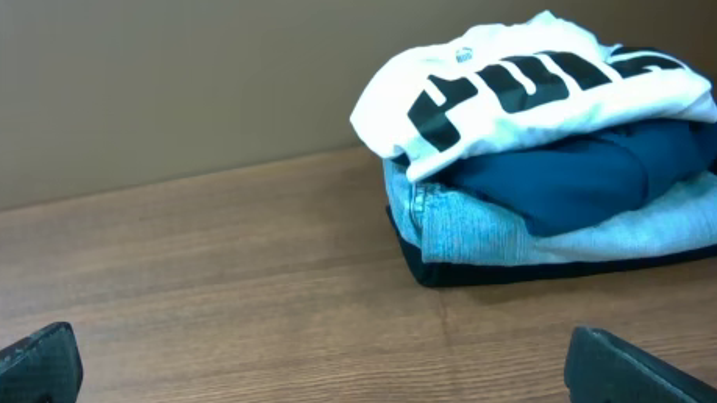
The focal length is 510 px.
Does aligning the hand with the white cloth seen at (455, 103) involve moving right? Yes.
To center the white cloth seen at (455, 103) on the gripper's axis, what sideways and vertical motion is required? 8.1 centimeters to the right and 3.6 centimeters down.
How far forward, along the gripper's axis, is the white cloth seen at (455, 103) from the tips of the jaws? 26.3 centimeters.
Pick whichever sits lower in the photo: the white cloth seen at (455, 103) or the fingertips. The fingertips.
